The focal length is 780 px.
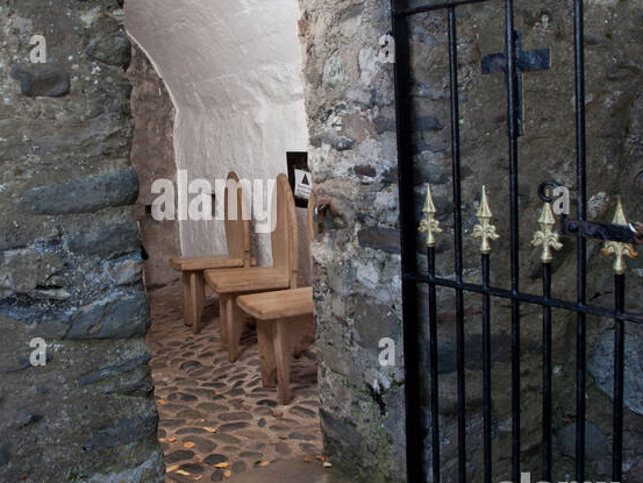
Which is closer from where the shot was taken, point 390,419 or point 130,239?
point 130,239

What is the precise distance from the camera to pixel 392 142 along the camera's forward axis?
275 cm

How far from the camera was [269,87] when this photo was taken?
542 centimetres

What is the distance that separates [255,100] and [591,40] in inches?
125

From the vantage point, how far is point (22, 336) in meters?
1.89

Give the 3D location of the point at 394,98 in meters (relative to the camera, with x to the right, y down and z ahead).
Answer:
(0.23, -0.47, 2.64)

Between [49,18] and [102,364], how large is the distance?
896 millimetres

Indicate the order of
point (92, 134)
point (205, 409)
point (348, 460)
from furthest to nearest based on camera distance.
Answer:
point (205, 409)
point (348, 460)
point (92, 134)

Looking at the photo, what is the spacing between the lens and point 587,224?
2.09m

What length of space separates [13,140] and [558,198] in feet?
5.65

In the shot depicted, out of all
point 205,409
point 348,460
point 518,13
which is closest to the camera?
point 518,13

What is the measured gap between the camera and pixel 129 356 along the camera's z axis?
2028mm

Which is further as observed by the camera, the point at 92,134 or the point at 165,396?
the point at 165,396

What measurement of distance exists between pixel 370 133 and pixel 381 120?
0.08 meters

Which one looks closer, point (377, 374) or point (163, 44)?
point (377, 374)

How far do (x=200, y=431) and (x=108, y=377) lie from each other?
6.34 ft

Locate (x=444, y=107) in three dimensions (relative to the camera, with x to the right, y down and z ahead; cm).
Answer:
(38, -43, 260)

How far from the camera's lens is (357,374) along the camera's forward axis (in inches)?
120

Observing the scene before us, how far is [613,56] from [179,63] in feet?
14.1

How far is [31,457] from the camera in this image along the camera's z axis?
6.30 ft

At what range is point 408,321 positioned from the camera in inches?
107

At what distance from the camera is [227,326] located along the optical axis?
198 inches

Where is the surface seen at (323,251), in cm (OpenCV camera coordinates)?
(0, 4, 318)
